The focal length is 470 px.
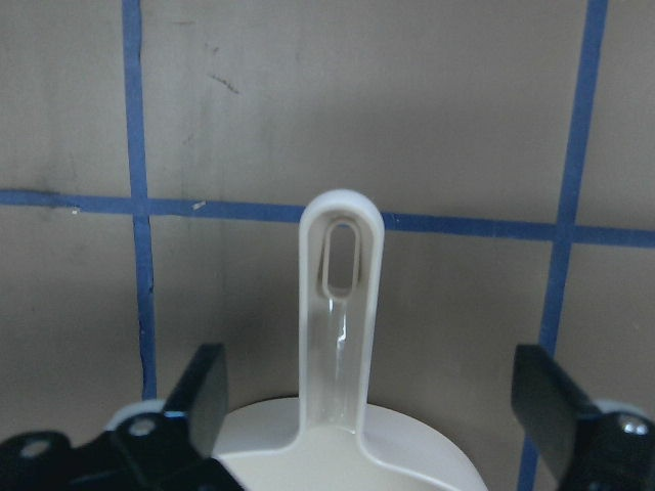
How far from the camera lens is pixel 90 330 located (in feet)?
0.95

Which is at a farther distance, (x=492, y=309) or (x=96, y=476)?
(x=492, y=309)

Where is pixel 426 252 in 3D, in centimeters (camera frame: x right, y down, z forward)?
(5.2, 0.4, 26.2)

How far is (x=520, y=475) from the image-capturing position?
0.28 metres

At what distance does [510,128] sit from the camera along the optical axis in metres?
0.25

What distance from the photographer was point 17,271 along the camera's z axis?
0.954 ft

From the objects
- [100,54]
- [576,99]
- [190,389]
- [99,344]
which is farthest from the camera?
[99,344]

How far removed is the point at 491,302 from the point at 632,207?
8.8 cm

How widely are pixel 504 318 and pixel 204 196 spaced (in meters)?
0.18

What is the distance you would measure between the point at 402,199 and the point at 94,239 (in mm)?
183

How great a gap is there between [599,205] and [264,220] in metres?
0.18

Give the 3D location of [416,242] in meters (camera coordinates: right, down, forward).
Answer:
(0.047, -0.001, 0.262)

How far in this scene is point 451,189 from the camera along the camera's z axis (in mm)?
256

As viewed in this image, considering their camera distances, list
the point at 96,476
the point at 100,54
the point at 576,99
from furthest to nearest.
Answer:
the point at 100,54
the point at 576,99
the point at 96,476

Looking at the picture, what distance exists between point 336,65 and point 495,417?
0.22 metres

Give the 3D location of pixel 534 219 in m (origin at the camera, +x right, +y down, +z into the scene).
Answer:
(0.109, -0.013, 0.254)

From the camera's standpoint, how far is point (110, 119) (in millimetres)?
269

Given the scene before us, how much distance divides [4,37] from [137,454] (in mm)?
283

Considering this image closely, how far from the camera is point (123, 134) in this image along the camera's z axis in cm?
27.0

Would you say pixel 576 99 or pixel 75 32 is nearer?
pixel 576 99

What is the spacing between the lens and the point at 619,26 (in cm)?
23.6

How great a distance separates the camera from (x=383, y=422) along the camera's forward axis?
26.4 centimetres

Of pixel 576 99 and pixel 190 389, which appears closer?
pixel 190 389
